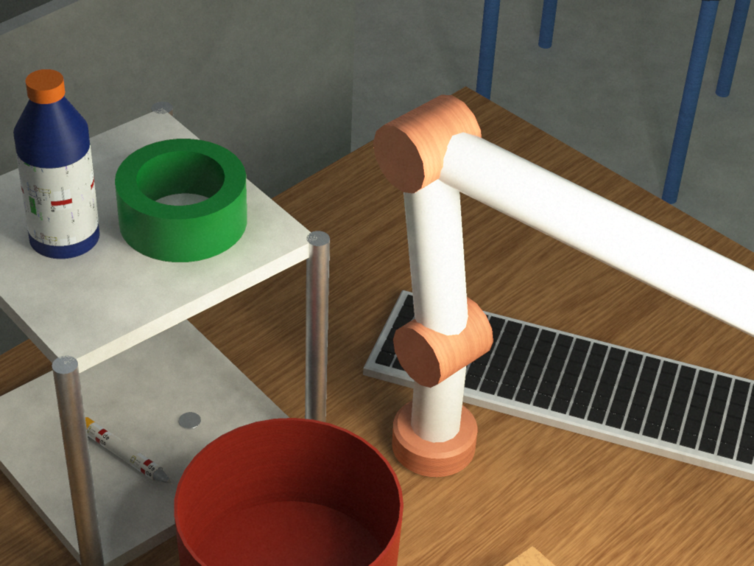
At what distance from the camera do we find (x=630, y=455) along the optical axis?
1.567 metres

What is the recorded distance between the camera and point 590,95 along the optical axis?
3117mm

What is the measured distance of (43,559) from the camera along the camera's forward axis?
144.4 cm

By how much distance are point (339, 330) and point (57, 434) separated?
32.8 centimetres

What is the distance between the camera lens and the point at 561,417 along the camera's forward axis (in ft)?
5.194

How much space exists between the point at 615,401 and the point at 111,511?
0.521m

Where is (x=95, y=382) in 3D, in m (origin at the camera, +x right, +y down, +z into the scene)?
(-0.288, 0.101, 1.593)

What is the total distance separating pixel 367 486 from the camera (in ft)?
4.733

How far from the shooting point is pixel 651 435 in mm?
1566

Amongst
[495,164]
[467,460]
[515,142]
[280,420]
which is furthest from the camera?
[515,142]

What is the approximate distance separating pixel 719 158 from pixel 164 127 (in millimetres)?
1731

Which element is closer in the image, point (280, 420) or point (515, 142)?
point (280, 420)

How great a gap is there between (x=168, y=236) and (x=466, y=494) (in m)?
0.415

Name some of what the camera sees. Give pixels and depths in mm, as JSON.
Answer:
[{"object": "keyboard", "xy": [599, 391], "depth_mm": 1608}, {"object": "coin", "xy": [189, 421], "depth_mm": 1555}]

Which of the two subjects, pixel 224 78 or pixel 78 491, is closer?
pixel 78 491

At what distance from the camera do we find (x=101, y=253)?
134.0cm

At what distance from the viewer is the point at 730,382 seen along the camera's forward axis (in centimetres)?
162.6

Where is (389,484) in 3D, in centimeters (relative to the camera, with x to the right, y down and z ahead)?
(1.1, 18.1, 140.0)
